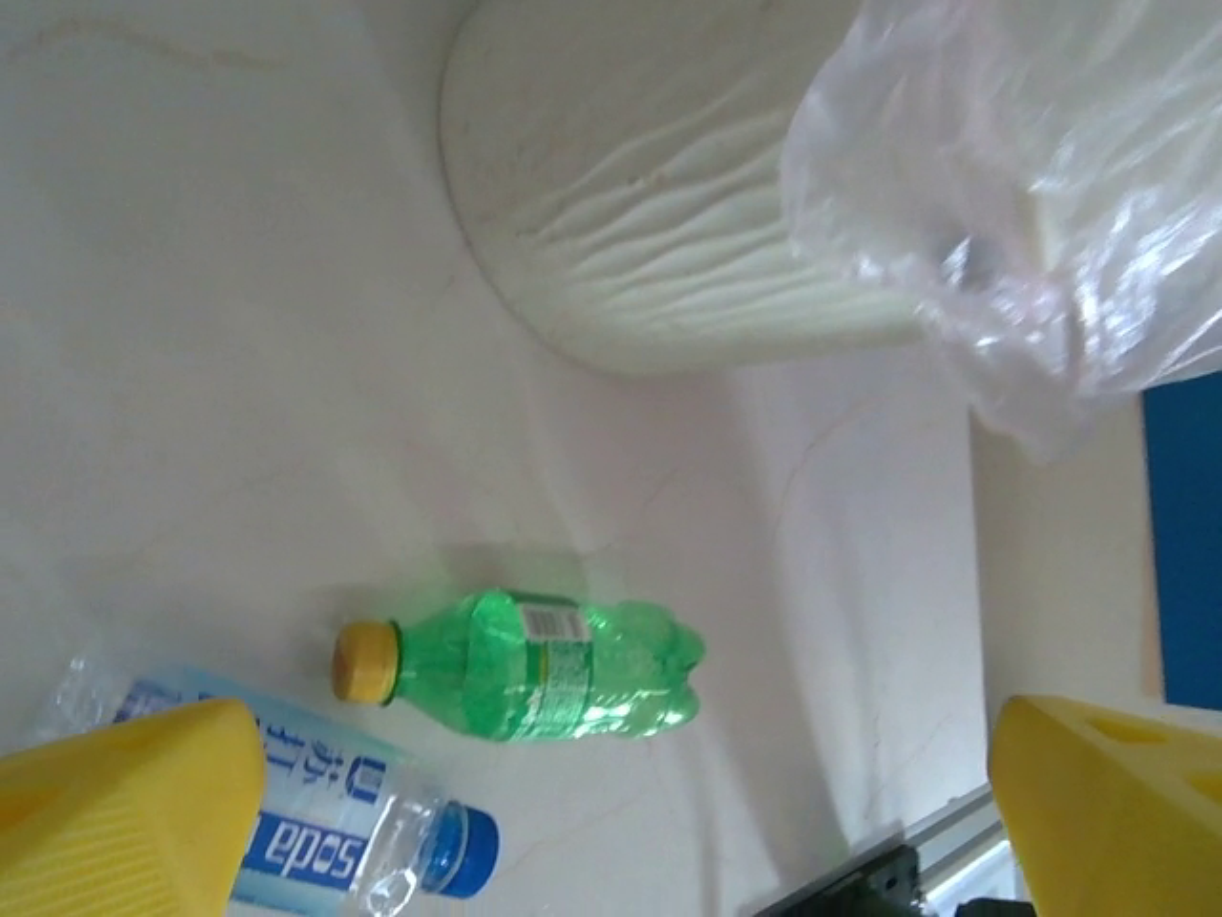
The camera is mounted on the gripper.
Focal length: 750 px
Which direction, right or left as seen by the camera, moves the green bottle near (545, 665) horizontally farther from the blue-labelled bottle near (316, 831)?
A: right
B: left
A: right
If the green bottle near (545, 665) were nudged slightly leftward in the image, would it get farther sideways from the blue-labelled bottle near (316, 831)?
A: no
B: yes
A: no
